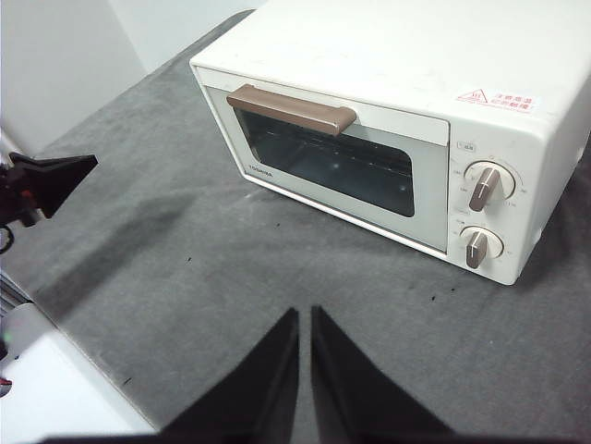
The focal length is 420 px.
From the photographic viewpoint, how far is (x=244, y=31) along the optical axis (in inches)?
18.15

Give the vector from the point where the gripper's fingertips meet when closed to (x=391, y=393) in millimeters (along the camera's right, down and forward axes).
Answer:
(15, 2, -46)

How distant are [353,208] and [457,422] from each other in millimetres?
231

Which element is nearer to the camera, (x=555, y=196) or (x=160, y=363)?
(x=555, y=196)

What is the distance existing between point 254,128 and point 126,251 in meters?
0.25

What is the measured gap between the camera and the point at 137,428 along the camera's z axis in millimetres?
407

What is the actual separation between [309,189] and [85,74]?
4.077 ft

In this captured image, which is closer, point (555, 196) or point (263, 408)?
point (263, 408)

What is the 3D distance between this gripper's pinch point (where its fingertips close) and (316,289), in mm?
344

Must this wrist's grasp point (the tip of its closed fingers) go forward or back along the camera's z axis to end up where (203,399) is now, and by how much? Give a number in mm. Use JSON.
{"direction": "back", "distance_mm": 47}

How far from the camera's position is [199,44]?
0.97 metres

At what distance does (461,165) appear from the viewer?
1.040ft

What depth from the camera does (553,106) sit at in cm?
27.6

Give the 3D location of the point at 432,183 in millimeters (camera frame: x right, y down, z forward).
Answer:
(111, -32, 356)

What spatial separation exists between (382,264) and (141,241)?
33.3cm

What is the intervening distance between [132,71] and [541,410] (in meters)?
1.57

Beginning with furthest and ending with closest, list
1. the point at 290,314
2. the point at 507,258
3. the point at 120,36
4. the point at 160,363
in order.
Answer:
the point at 120,36 → the point at 160,363 → the point at 507,258 → the point at 290,314

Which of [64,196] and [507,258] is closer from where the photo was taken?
[507,258]

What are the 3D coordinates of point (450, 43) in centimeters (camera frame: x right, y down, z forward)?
(12.4, -15.0, 35.3)

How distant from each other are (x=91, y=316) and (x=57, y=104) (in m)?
1.15

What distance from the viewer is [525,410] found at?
13.50 inches

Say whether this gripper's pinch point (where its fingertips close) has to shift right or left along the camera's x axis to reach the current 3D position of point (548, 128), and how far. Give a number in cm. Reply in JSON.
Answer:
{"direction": "right", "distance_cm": 15.6}

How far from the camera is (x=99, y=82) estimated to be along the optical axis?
1.44 metres

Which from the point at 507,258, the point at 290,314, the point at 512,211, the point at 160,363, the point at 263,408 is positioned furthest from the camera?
the point at 160,363

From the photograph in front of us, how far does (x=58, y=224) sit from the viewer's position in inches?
25.34

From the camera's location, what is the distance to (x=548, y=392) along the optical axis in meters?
0.35

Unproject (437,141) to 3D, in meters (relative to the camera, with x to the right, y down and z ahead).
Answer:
(0.102, -0.060, 0.318)
